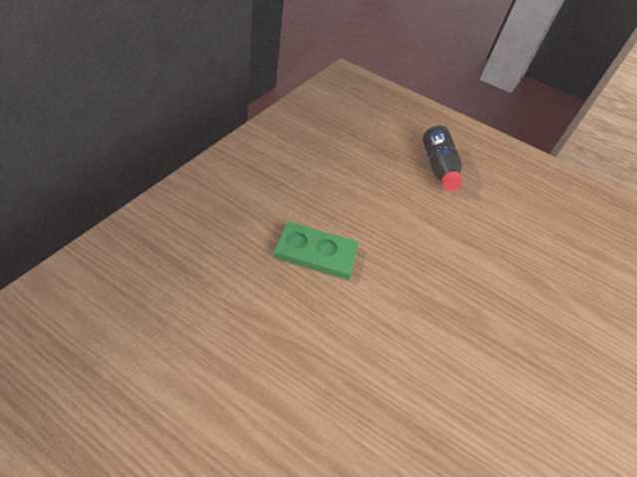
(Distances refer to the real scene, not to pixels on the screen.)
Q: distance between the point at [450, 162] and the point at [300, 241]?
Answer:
12 in
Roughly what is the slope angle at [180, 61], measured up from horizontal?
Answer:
90 degrees
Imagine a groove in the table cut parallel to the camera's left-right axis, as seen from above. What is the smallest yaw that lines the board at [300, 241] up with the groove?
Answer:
14 degrees
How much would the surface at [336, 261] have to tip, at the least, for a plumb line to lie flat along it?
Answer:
90 degrees
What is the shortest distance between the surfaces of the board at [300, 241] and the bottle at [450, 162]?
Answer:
8 in
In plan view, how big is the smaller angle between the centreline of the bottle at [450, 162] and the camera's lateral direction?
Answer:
87 degrees
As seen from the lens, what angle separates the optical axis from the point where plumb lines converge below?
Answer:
41 degrees
